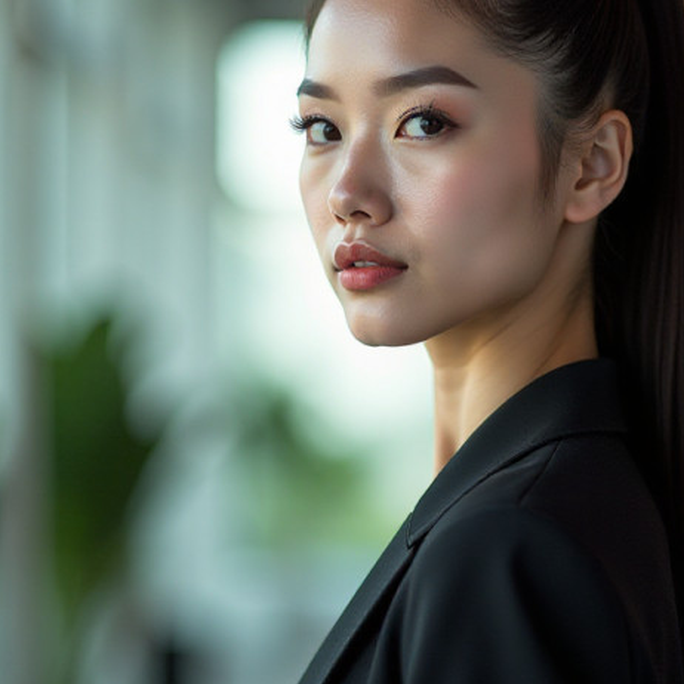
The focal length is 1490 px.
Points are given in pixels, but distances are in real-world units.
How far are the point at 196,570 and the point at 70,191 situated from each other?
3.38 meters

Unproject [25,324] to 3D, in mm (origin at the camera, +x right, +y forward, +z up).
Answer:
(-911, 4339, 49)

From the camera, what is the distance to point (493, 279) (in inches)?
40.0

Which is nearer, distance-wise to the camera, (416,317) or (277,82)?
(416,317)

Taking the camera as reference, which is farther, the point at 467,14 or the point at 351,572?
the point at 351,572

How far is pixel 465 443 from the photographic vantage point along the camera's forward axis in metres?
1.04

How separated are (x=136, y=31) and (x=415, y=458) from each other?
3720 millimetres

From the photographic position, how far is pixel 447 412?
3.80ft

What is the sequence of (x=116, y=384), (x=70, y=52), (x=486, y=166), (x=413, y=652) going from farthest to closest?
(x=70, y=52)
(x=116, y=384)
(x=486, y=166)
(x=413, y=652)

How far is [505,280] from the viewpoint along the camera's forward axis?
3.36ft

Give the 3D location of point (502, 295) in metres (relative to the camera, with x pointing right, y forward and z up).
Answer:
(0.11, 1.03, 0.03)

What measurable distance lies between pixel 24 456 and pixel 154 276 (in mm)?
4224

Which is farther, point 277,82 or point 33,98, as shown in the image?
point 277,82

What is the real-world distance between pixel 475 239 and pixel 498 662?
31cm

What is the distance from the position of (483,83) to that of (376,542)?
9581 mm

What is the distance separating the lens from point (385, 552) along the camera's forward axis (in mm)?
1020

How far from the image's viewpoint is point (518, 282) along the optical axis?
1.03 m

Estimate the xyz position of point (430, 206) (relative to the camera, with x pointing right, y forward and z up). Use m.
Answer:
(0.06, 0.99, 0.09)

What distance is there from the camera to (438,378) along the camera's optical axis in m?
1.14

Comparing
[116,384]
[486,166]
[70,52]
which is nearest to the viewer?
[486,166]

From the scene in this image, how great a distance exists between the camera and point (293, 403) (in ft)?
31.6

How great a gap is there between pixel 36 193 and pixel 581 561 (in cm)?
398

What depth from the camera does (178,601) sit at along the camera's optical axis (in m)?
8.71
